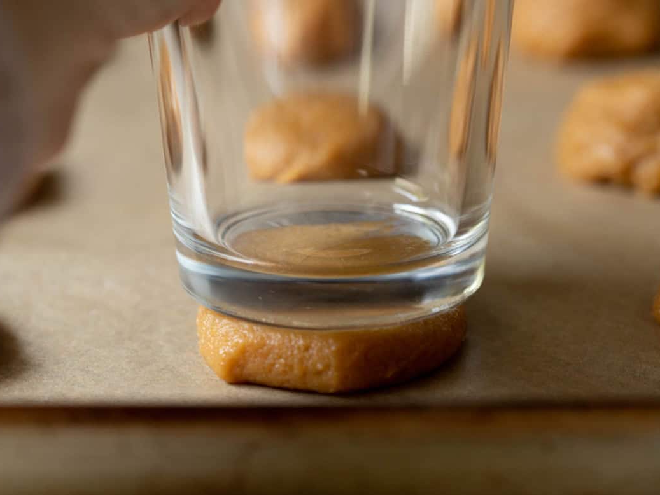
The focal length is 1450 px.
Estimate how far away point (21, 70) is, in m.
0.22
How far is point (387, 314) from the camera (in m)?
0.27
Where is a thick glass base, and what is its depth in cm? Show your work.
Pixel: (332, 264)
Edge pixels: (181, 267), (481, 263)
Size in the image = √((481 − 181)² + (267 − 263)²) = 300 px
True size ≈ 5.8 cm
Depth = focal length × true size ÷ size in the image = 1450 × 5.8 ÷ 300 = 28.0 cm
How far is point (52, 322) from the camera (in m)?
0.32
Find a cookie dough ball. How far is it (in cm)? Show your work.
Pixel: (326, 351)
Edge pixels: (202, 353), (457, 348)
Size in the image = √((457 − 202)² + (353 − 348)²) = 255 px
True size ≈ 4.9 cm
Depth = focal length × true size ÷ size in the image = 1450 × 4.9 ÷ 255 = 27.9 cm
